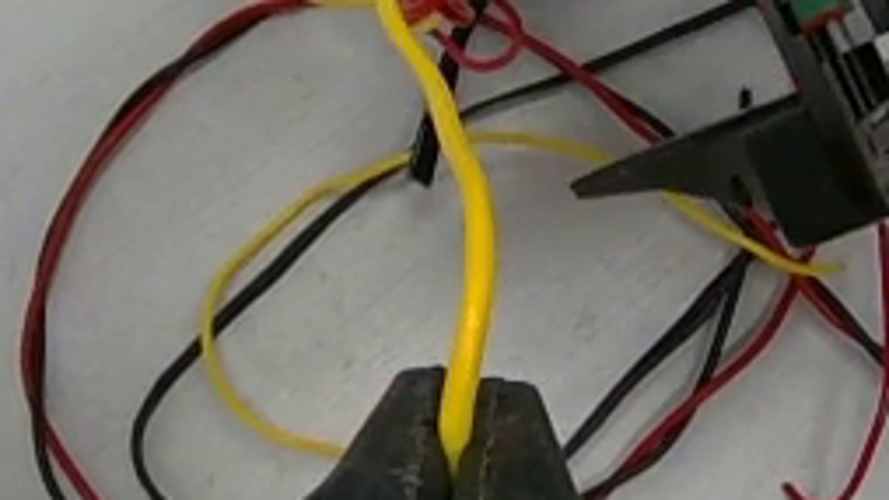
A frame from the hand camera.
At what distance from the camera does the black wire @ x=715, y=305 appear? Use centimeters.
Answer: 39.2 cm
